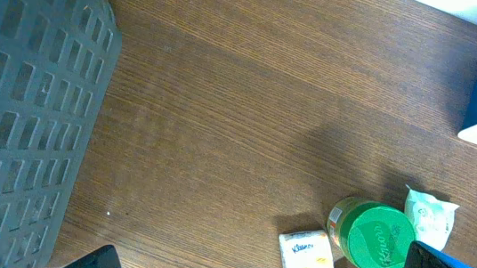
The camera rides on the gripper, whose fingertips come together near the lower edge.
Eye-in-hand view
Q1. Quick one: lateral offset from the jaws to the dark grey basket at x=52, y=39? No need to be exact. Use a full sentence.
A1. The left-right offset of the dark grey basket at x=52, y=39 with respect to the end effector is 17 cm to the left.

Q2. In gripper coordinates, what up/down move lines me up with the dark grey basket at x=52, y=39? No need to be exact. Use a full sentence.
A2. The up/down move of the end effector in its own frame that lines it up with the dark grey basket at x=52, y=39 is 6 cm up.

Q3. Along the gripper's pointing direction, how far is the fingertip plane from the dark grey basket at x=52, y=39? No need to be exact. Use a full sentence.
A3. Only counting the approach direction, the dark grey basket at x=52, y=39 is forward of the fingertip plane by 17 cm.

